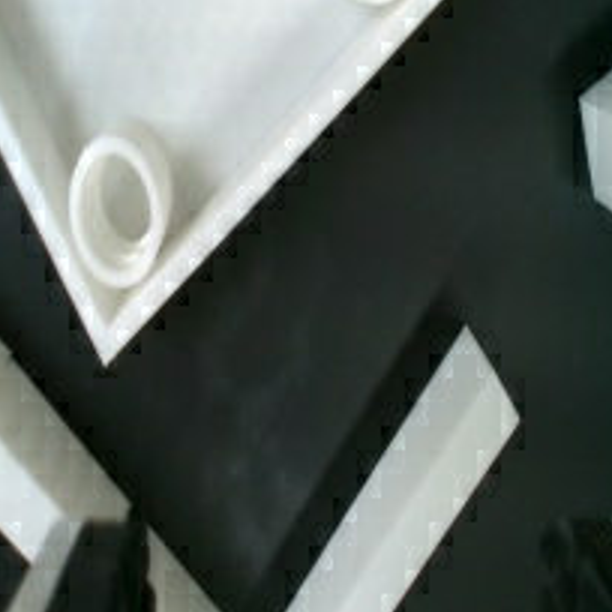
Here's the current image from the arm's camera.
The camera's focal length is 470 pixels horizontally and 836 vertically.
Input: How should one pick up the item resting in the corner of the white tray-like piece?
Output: Grip it gently by its rim.
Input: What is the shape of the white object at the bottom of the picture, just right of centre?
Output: It is a long, straight bar with flat faces.
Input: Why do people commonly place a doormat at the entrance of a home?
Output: A doormat allows people to wipe dirt and moisture from their shoes before entering.
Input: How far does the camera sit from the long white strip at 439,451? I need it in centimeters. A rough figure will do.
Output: 21 centimeters.
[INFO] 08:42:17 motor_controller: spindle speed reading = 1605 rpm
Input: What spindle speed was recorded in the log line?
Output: The recorded spindle speed was 1605 rpm.
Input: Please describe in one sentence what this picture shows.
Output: The picture shows several white objects on a dark surface, including an angular tray-like piece holding a ring-shaped item and a long bar-like block.
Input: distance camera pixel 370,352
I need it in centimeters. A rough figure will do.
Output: 23 centimeters.
